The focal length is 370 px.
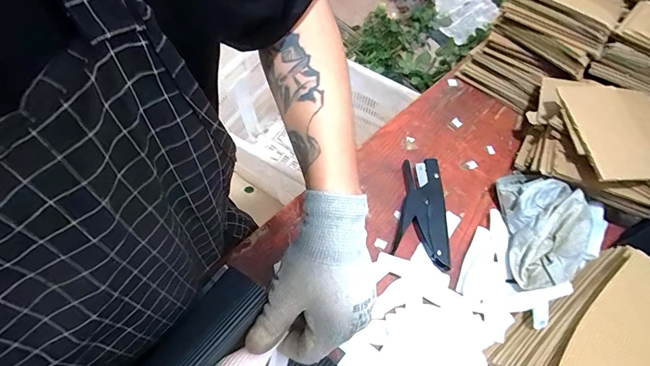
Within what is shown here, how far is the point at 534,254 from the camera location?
0.441 metres

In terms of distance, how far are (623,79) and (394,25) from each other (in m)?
1.468

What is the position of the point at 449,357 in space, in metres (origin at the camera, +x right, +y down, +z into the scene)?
(0.140, 0.196, 0.412)

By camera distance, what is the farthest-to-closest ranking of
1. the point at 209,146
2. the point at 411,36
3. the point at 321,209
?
the point at 411,36
the point at 321,209
the point at 209,146

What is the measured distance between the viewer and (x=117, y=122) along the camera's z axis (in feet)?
0.555

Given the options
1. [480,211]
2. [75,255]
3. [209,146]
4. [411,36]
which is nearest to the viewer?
[75,255]

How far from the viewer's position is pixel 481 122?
0.591 metres

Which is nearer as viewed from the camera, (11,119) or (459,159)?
(11,119)

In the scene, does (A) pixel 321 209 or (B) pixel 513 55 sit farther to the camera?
(B) pixel 513 55

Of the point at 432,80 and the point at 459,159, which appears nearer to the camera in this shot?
the point at 459,159

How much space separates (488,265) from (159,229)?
0.391 metres

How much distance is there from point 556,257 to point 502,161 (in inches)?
6.38

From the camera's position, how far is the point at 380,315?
0.424 m

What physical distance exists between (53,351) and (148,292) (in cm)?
5.7

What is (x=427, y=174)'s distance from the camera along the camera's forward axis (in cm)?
51.3

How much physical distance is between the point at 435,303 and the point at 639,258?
0.220m

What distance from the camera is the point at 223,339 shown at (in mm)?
279

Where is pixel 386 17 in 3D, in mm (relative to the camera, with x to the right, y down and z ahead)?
(313, -845, 1863)

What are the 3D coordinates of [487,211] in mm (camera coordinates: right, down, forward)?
(225, 39, 506)

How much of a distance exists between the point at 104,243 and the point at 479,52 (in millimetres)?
595

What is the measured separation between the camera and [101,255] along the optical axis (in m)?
0.189

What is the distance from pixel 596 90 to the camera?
20.61 inches

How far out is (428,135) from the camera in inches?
22.52
